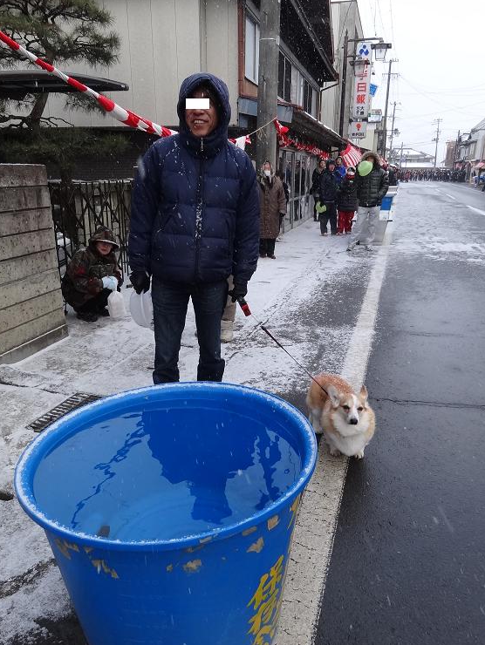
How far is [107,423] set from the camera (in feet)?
6.90

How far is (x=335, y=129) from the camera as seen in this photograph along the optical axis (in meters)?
31.0

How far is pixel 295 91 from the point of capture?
52.2 feet

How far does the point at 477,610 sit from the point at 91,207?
696cm

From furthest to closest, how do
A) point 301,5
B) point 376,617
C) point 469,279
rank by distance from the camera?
1. point 301,5
2. point 469,279
3. point 376,617

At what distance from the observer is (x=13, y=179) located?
13.6 ft

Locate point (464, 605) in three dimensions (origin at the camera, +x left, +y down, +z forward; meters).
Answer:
(-0.98, 1.25, 2.04)

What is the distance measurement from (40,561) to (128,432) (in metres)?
0.77

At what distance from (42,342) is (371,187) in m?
8.00

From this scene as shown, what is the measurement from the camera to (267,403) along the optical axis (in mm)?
2048

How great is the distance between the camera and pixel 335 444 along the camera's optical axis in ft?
10.2

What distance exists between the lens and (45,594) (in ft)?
6.82

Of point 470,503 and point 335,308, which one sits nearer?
point 470,503

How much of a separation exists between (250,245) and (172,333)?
30.4 inches

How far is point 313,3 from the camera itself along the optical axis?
48.7 feet

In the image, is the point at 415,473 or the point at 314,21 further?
the point at 314,21

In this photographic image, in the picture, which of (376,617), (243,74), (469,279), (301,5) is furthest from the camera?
(301,5)

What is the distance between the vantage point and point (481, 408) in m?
3.79

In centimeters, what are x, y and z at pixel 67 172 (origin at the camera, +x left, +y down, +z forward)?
(314, -271, 834)

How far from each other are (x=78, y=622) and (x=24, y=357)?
3.00m

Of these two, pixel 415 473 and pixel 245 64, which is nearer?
pixel 415 473

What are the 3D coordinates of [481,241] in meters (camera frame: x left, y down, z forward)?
(-6.22, -2.10, 11.98)

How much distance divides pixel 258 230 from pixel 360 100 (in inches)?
1154
